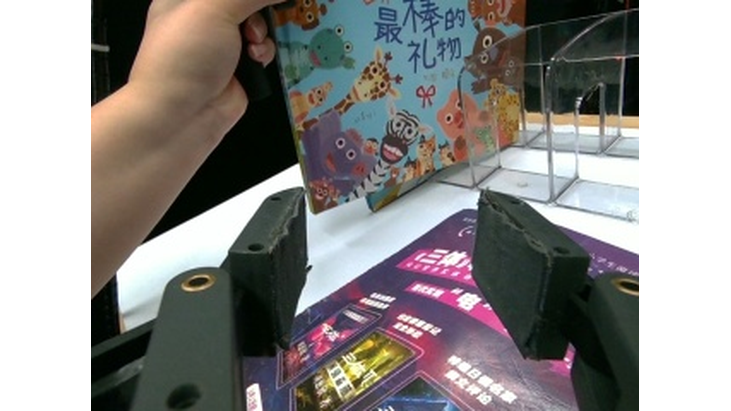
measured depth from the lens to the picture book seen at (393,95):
0.35 m
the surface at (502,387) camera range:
0.15 m
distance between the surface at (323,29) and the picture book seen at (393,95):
0.09 m
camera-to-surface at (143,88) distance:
0.23 m
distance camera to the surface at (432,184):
0.41 m
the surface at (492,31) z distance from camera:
0.39 m
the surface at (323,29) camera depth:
0.30 m
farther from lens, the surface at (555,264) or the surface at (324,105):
the surface at (324,105)
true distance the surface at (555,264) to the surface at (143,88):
0.25 m
